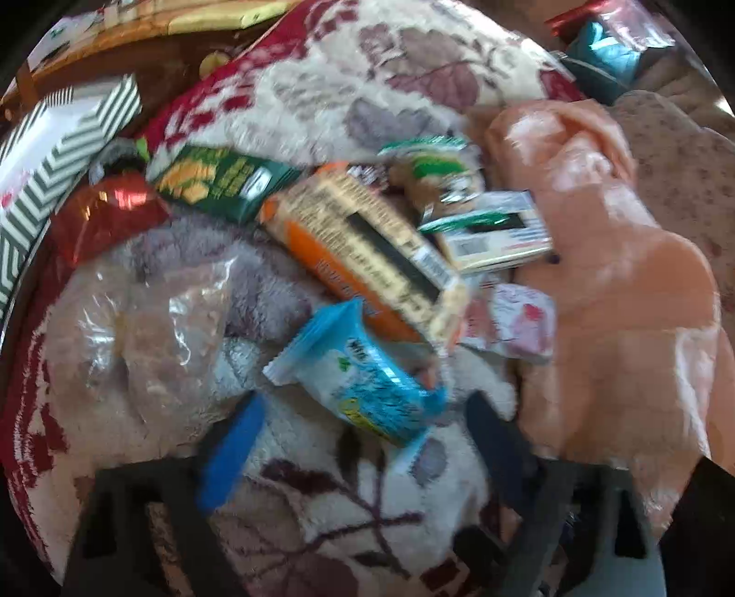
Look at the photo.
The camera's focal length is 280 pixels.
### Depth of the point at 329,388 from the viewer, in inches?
about 4.2 inches

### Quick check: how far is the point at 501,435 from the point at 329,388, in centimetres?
about 6.6 centimetres

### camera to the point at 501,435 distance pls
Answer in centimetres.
about 7.8 centimetres

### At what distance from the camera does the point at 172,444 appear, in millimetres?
about 99 millimetres

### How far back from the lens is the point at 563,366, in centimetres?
about 16.7 centimetres

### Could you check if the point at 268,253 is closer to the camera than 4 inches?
nope

